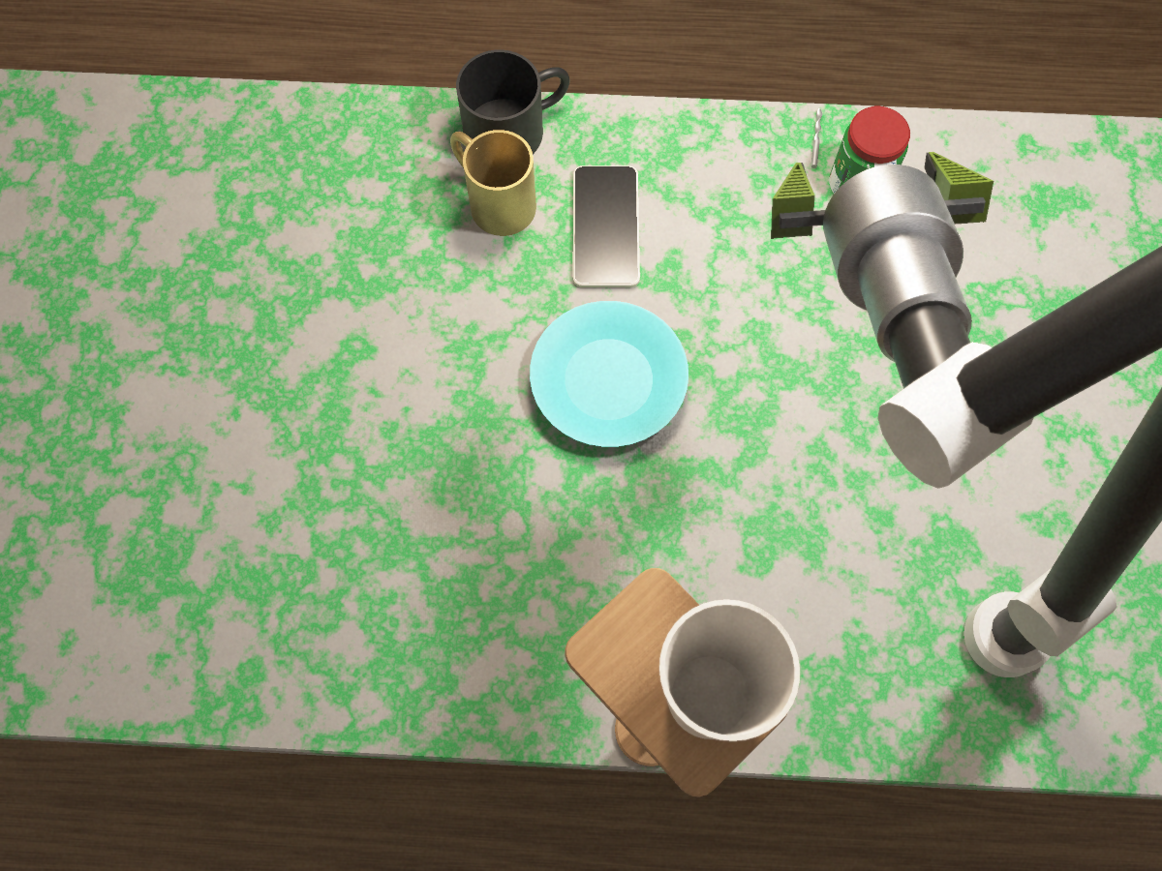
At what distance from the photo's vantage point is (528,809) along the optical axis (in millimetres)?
1658

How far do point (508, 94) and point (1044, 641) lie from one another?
0.776 m

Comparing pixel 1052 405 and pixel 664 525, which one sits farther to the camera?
pixel 664 525

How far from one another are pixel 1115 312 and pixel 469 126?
2.611 ft

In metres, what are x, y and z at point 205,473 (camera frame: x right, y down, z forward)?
(-0.364, 0.037, 1.142)

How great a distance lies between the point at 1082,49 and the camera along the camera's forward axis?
2104mm

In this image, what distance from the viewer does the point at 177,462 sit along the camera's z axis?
45.13 inches

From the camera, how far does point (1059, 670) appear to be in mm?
1077

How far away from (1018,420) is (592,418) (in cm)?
58.5

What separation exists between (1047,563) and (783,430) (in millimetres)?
276

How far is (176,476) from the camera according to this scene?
1.141 m

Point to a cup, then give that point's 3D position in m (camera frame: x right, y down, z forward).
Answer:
(728, 671), at (0.096, 0.154, 0.766)

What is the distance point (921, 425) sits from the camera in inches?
24.26

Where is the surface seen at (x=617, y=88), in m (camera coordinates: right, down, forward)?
(0.064, -0.613, 2.076)

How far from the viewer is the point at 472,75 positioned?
4.031 ft

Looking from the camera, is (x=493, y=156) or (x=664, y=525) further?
(x=493, y=156)

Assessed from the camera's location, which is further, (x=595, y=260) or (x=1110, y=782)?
(x=595, y=260)

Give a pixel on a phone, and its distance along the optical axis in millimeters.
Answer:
[605,226], 1227 millimeters

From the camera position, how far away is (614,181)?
49.04 inches
